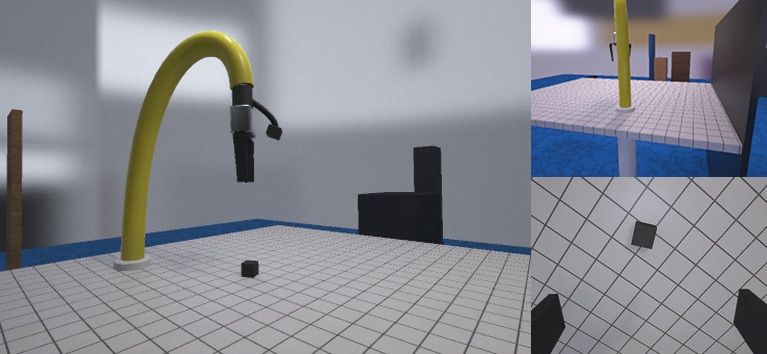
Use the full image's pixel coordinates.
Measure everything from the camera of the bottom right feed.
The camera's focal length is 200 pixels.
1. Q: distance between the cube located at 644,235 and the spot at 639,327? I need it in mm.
Roughly 182 millimetres in a straight line.
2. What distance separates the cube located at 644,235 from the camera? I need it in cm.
Maybe 28.6 centimetres.
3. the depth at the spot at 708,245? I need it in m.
0.324 metres or so.
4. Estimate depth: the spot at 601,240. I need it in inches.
I'd say 12.5 inches.
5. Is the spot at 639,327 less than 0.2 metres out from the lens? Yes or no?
no
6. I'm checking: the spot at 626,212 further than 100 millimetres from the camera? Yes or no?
yes
